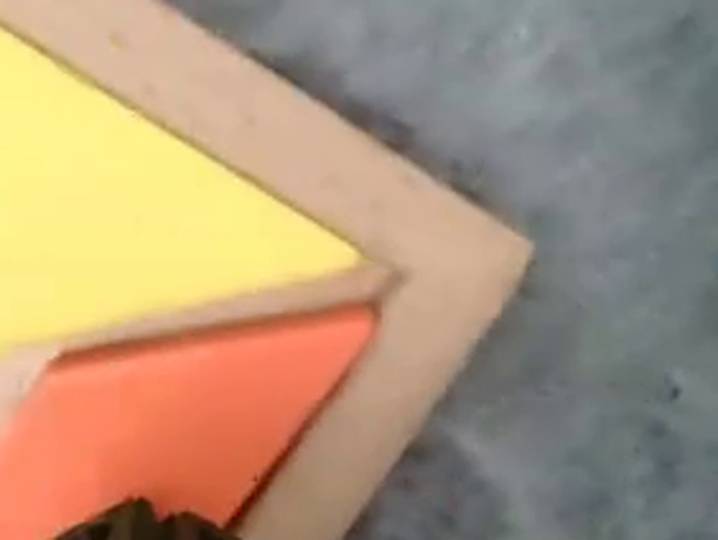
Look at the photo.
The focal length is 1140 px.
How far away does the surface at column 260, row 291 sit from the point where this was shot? 4.7 in.
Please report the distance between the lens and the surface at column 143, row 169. 4.4 in.
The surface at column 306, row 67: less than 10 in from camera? Yep.
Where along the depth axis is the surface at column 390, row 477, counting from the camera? 5.2 in.
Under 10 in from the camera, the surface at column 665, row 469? Yep.
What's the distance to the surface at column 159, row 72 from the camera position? 4.4 in.
